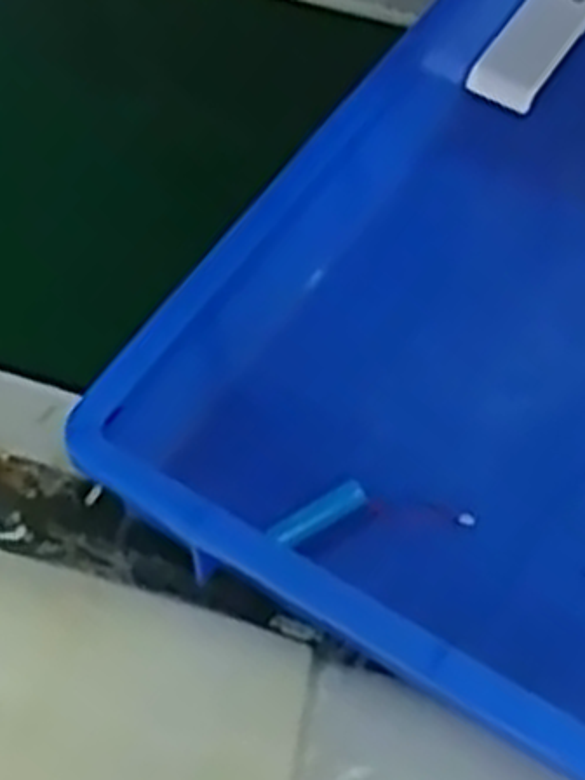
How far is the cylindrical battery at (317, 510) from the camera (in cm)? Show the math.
Endpoints: (274, 540), (362, 487)
Physical size ≈ 4.6 cm
Size in pixels = sqrt((362 - 274)^2 + (540 - 487)^2) = 103 px
Focal length ≈ 1330 px
Depth = focal length * physical size / size in pixels = 1330 * 4.6 / 103 = 59.4 cm
